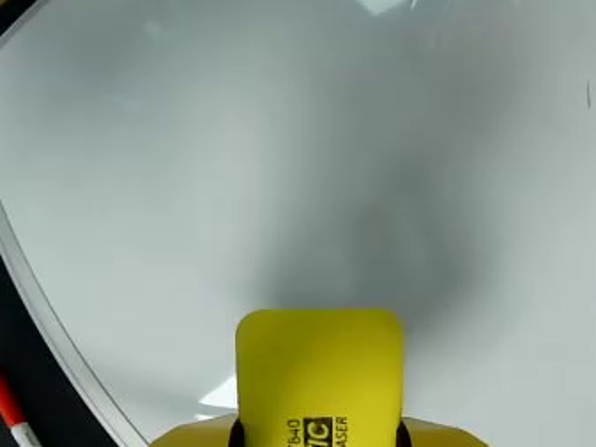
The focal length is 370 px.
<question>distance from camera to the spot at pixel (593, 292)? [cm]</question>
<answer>The depth is 16.0 centimeters.</answer>
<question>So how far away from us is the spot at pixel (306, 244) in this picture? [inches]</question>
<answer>About 6.7 inches.</answer>
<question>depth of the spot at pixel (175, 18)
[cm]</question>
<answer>19.0 centimeters or so.</answer>
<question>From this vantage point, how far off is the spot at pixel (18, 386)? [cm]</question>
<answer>17.0 centimeters or so.</answer>
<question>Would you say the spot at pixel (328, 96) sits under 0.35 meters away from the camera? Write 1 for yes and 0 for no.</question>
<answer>1</answer>
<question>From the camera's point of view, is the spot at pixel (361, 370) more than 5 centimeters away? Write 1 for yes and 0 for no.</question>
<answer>1</answer>
